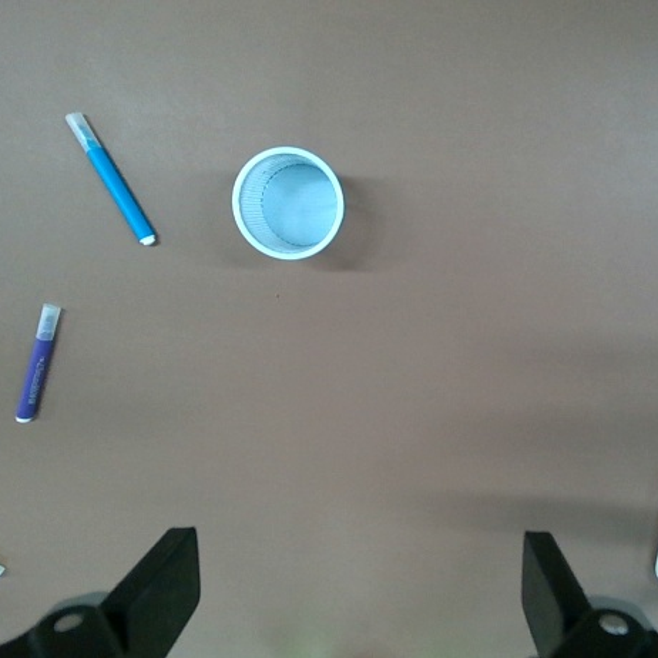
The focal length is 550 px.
(1) Depth reading at the upright pale blue cup at (288, 201)? Round it.
Solution: 54 cm.
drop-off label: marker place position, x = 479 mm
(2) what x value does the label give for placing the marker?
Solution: The label gives x = 479 mm.
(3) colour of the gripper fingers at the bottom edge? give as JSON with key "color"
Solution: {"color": "black"}
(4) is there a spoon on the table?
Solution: No, there's no spoon in view.
(5) Give the lateral move that would center the gripper on the upright pale blue cup at (288, 201). Round it.
Solution: Left: 10 cm.
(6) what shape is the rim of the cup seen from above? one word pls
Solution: Round
